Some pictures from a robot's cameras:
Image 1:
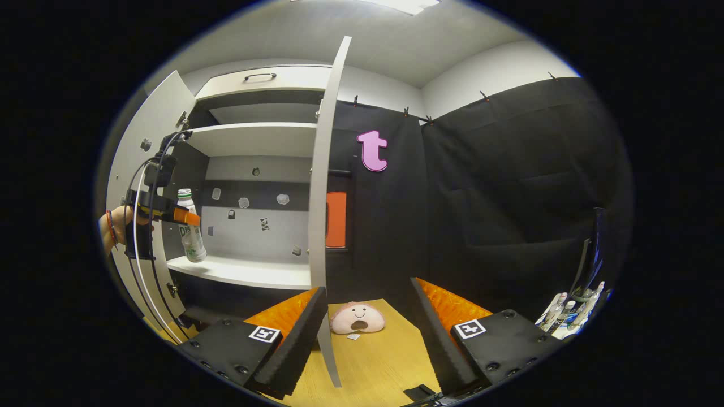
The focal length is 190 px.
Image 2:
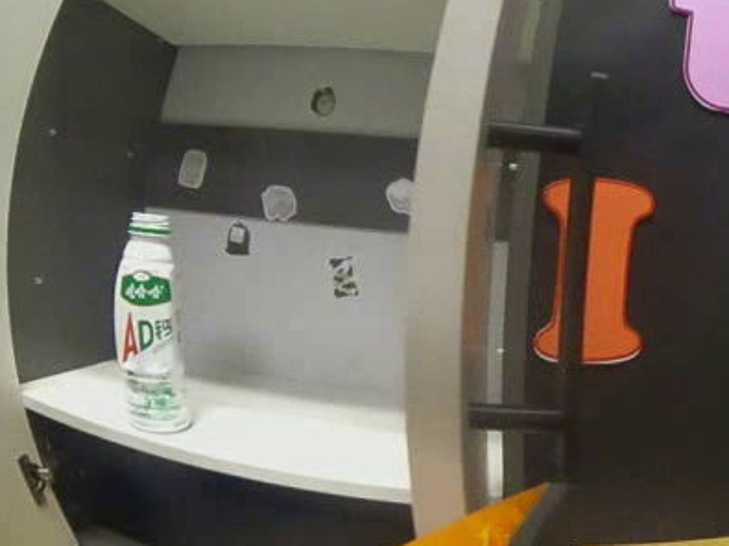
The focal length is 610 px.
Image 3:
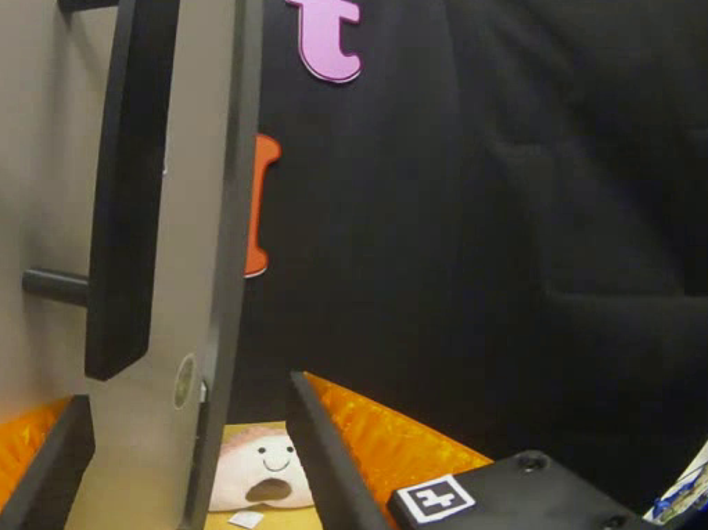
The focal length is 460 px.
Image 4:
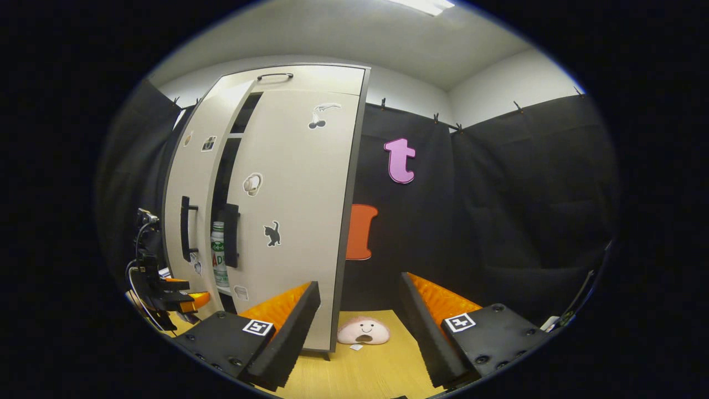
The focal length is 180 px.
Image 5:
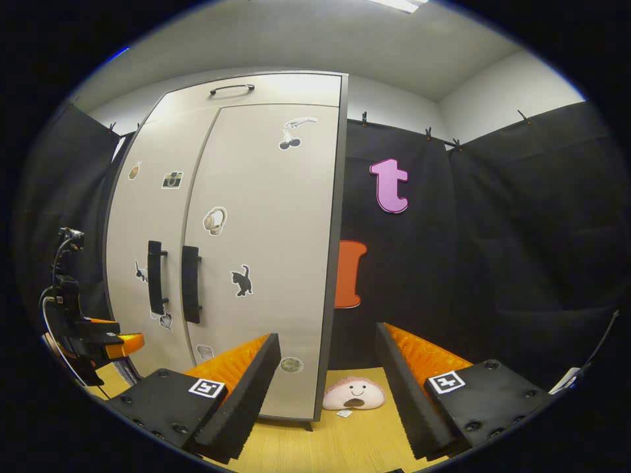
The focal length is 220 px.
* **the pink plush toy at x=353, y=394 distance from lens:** 537 mm.
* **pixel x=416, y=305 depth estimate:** 884 mm.
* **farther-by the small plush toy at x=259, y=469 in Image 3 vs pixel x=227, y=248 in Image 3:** 294 mm.
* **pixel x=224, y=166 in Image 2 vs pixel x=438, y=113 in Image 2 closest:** Pixel x=438, y=113 in Image 2.
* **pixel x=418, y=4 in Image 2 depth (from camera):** 586 mm.
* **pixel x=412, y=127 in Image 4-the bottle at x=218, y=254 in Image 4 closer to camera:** The bottle at x=218, y=254 in Image 4.
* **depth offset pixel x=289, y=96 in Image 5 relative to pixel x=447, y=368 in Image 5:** 345 mm.
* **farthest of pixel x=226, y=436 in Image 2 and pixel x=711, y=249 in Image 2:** Pixel x=711, y=249 in Image 2.
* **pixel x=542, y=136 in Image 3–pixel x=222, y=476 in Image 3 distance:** 1077 mm.
